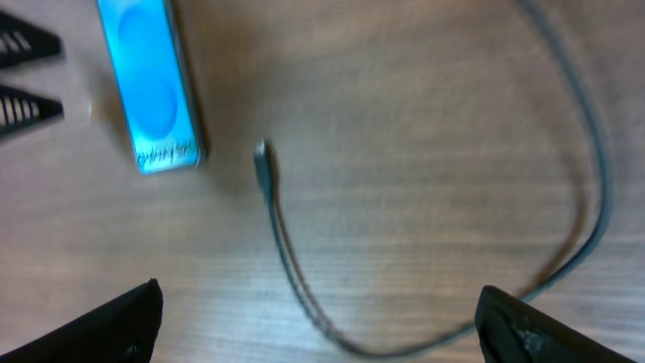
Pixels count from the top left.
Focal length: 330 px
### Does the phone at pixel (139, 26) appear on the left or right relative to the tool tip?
left

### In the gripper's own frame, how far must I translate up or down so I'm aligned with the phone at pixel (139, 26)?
2.9 in up

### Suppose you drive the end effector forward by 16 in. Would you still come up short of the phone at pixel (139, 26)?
nope

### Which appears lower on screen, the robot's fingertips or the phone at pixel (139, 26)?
the robot's fingertips

